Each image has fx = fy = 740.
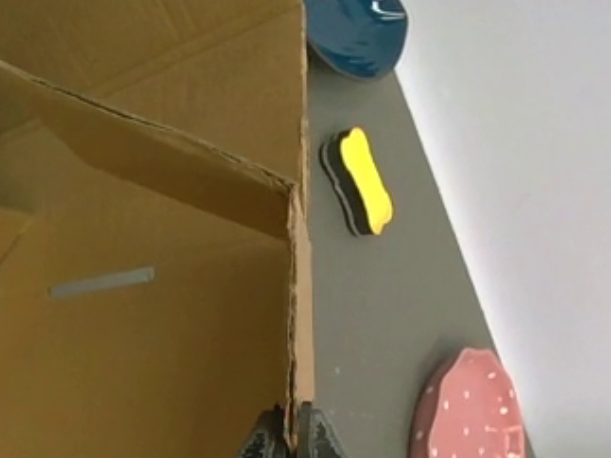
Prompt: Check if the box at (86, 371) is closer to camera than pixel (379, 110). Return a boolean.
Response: True

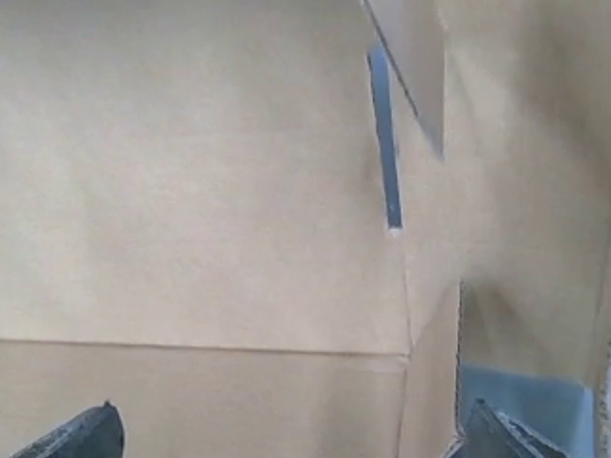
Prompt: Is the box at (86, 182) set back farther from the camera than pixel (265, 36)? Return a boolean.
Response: True

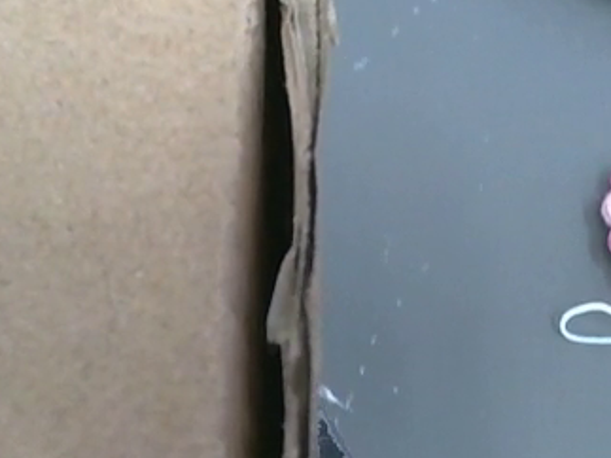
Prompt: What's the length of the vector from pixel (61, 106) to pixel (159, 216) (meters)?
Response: 0.017 m.

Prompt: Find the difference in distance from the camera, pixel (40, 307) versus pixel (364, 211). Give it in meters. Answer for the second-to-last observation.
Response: 0.065 m.

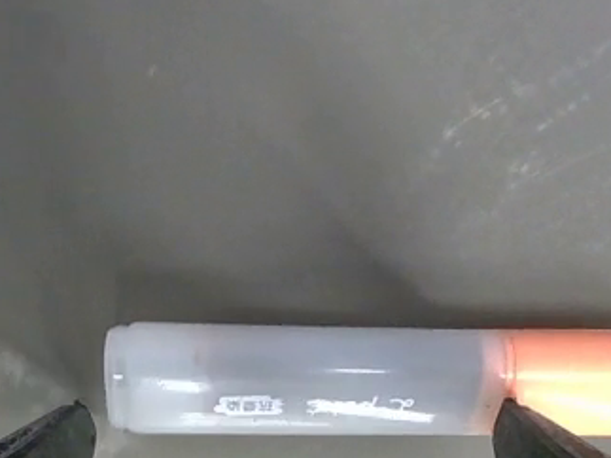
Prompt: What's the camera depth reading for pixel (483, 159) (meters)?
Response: 0.145 m.

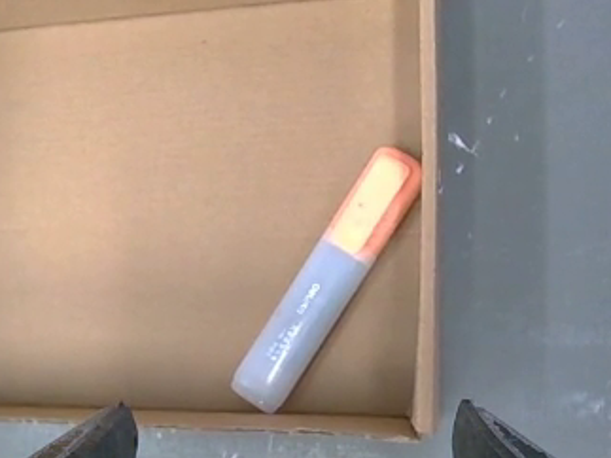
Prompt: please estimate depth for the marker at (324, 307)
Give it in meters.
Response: 0.292 m.

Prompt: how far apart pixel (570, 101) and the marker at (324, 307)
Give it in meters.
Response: 0.128 m.

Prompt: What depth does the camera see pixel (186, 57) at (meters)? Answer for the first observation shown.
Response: 0.218 m.

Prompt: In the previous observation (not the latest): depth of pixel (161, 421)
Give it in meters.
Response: 0.143 m.

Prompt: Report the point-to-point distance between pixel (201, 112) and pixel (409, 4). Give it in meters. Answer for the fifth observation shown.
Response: 0.100 m.

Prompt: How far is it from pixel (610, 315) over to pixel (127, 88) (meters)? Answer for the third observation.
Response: 0.233 m.

